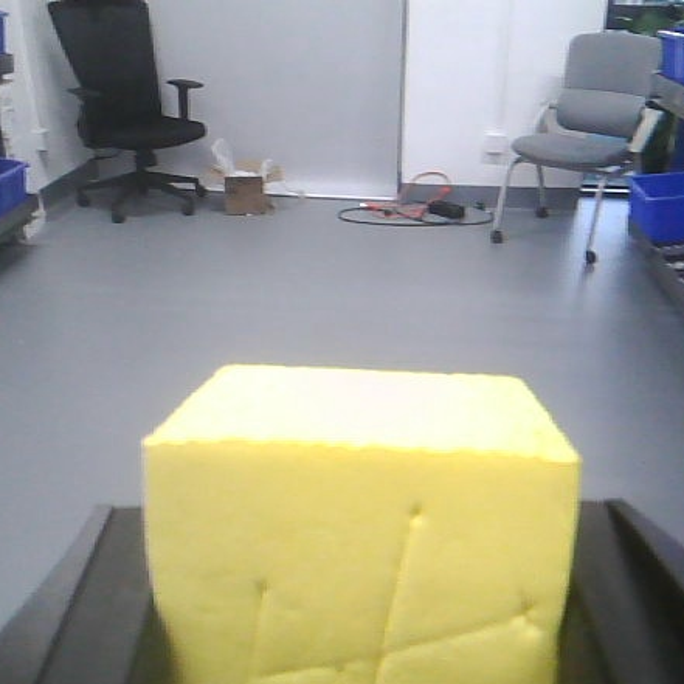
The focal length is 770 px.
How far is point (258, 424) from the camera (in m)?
0.087
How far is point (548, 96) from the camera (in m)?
3.667
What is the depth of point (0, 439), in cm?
191.5
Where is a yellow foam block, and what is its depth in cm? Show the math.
Location: (360, 566)
Opposite edges: (146, 554), (573, 554)
Size in pixels = 573 - 146 = 427 px
Actual size ≈ 4.9 cm
Depth = focal length × actual size / size in pixels = 770 × 4.9 / 427 = 8.8 cm
